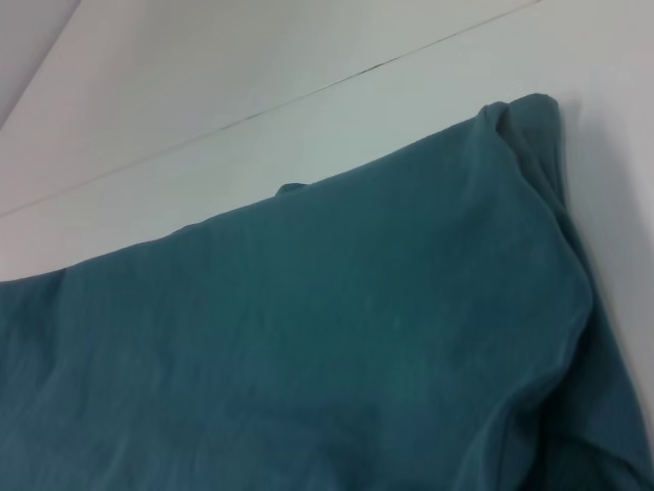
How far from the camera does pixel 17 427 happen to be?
42.1cm

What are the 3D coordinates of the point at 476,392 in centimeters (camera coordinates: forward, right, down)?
(23.5, 5.4, 5.4)

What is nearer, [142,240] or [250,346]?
[250,346]

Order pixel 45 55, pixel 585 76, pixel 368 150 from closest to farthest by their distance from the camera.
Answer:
pixel 585 76 < pixel 368 150 < pixel 45 55

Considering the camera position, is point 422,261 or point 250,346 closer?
point 422,261

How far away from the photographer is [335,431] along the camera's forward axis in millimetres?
266

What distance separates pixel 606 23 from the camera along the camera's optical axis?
318mm

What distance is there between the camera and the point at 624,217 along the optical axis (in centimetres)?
25.1

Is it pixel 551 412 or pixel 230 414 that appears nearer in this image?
pixel 551 412

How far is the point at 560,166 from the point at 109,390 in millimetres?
289

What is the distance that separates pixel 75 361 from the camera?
1.397ft

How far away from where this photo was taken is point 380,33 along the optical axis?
1.457ft

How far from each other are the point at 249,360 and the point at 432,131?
162 millimetres

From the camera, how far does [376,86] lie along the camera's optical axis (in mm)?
410

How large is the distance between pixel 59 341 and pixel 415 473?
319 millimetres

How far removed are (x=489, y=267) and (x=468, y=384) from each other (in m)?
0.05

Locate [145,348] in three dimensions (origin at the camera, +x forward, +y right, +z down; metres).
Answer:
(0.386, -0.116, 0.062)

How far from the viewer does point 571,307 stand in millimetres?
234

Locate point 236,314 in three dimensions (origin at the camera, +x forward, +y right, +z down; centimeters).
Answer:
(35.1, -5.5, 3.8)

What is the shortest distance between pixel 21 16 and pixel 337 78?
2.478 ft

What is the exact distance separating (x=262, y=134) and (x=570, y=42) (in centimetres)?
22.7

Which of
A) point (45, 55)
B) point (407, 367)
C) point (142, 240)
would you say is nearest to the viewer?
point (407, 367)

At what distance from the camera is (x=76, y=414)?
38.8 cm
